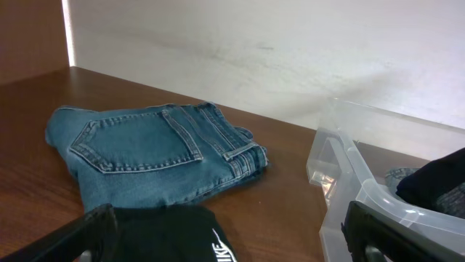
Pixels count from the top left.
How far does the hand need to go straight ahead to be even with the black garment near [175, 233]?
In the gripper's forward direction, the gap from the tips to the black garment near [175, 233] measures 4 inches.
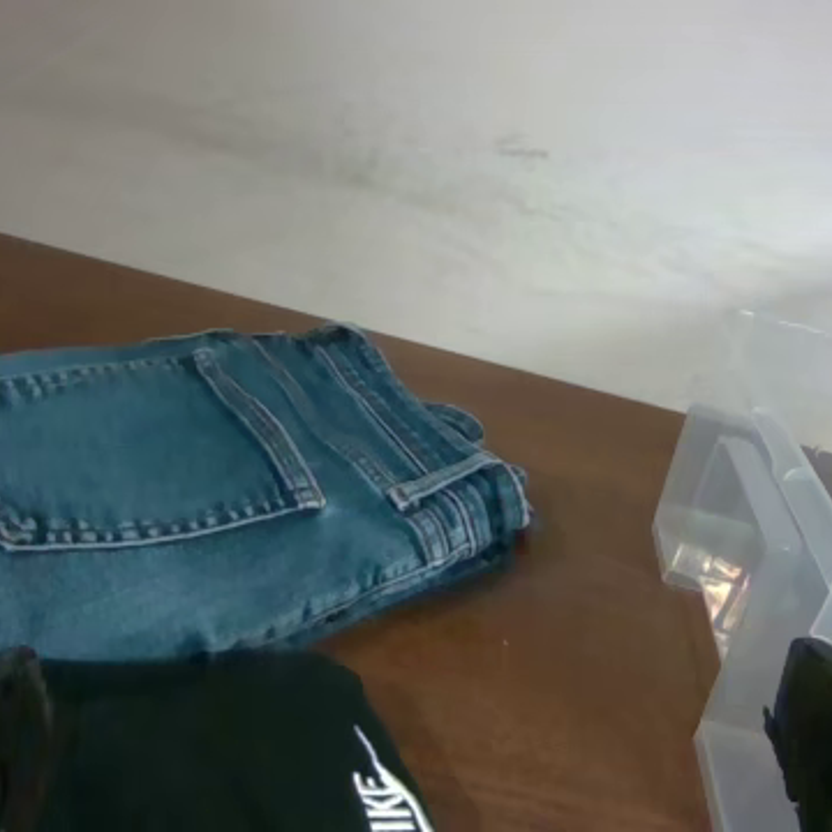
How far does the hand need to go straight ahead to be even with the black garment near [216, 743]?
In the gripper's forward direction, the gap from the tips to the black garment near [216, 743] measures 4 inches.
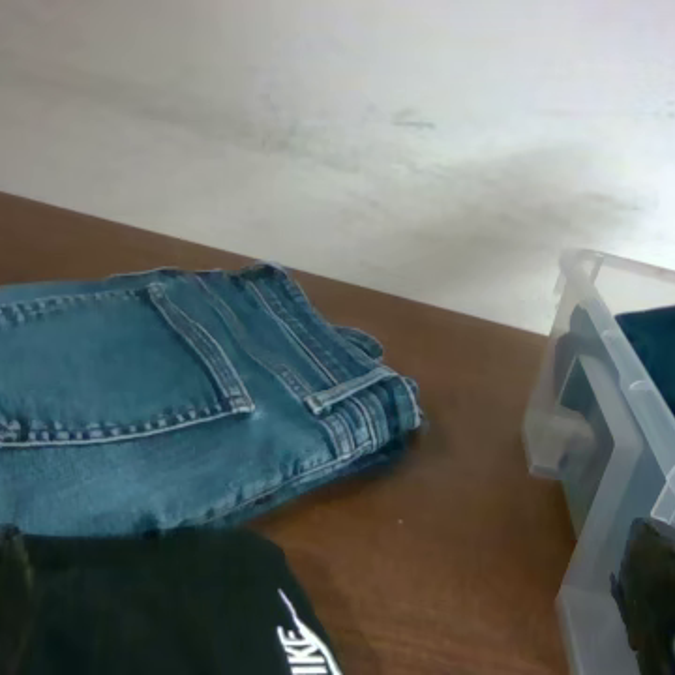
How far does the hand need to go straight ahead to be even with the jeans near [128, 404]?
In the gripper's forward direction, the gap from the tips to the jeans near [128, 404] measures 8 inches.
